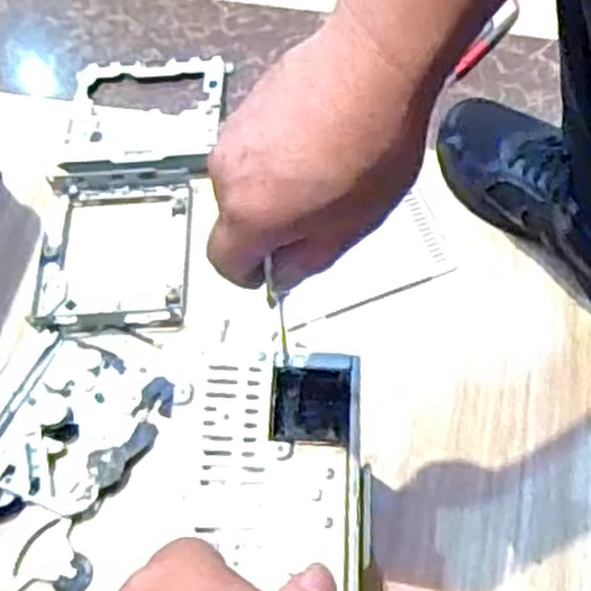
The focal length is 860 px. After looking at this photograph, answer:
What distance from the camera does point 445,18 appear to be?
29.6 centimetres

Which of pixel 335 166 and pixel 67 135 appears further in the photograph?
pixel 67 135

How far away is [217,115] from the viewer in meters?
0.799

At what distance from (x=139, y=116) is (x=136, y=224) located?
11.6 centimetres

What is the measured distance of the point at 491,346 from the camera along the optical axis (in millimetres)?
685

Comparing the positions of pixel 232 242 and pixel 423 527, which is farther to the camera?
pixel 423 527

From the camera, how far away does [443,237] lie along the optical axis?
72.6 centimetres

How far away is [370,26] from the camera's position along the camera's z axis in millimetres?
311

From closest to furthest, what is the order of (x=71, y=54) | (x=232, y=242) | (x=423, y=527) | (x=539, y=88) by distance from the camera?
(x=232, y=242) < (x=423, y=527) < (x=539, y=88) < (x=71, y=54)

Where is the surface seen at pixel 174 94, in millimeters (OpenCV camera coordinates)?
(-115, -194, 835)

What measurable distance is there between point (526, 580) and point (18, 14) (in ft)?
2.418

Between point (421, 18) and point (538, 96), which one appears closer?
point (421, 18)

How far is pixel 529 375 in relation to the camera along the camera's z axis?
669mm

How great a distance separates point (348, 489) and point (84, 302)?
370 mm

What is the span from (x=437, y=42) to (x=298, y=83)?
2.30 inches

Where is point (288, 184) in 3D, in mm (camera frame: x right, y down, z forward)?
(-2, -42, 327)

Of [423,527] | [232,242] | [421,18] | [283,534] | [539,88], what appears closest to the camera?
[421,18]

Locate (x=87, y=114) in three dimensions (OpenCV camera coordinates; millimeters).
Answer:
(-195, -171, 822)

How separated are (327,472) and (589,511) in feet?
0.842

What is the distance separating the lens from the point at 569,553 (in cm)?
60.3

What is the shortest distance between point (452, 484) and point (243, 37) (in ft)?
1.606

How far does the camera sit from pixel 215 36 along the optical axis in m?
0.868

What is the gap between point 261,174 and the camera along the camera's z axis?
331mm
